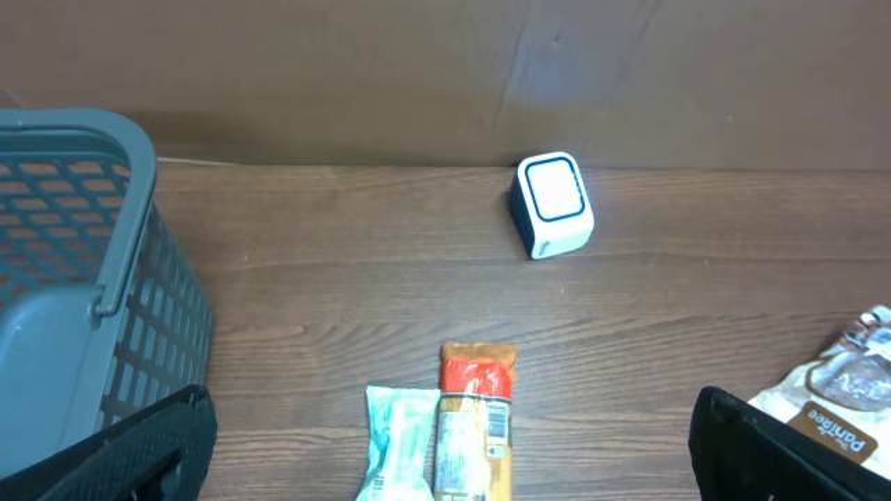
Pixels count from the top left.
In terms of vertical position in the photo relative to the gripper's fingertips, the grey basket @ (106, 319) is further up.
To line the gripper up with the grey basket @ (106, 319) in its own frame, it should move 22.8 centimetres left and 9.9 centimetres down.
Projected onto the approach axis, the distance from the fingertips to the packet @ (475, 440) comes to 28.7 centimetres.
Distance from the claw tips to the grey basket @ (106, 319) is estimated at 30.4 centimetres.
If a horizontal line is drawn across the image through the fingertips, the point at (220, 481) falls below it.
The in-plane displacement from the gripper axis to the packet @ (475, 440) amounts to 2.9 centimetres right and 33.7 centimetres down.
